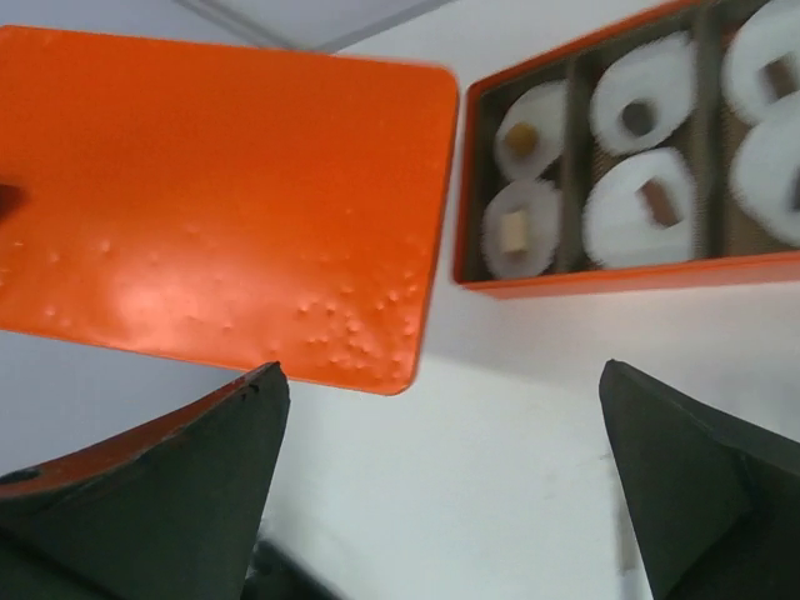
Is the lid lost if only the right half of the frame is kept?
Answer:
yes
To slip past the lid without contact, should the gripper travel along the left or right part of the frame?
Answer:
right
